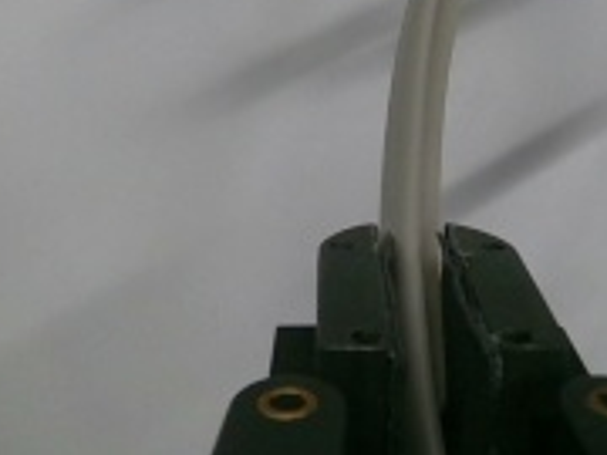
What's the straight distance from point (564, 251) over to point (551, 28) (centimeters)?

7.9 centimeters

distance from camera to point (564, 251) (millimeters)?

187 millimeters

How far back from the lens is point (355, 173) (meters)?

0.201 meters

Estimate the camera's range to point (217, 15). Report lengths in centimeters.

23.2 centimeters

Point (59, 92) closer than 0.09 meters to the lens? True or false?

false

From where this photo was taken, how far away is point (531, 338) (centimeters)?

7.6 centimeters

